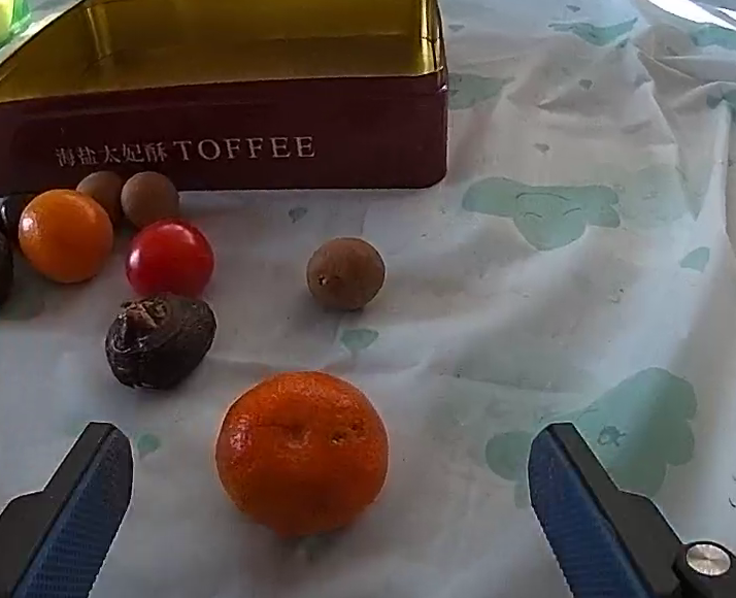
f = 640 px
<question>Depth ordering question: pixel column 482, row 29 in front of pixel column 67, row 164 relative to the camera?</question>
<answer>Nope</answer>
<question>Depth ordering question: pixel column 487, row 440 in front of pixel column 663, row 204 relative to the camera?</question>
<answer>Yep</answer>
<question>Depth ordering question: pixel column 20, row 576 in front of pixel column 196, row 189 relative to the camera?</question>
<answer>Yep</answer>
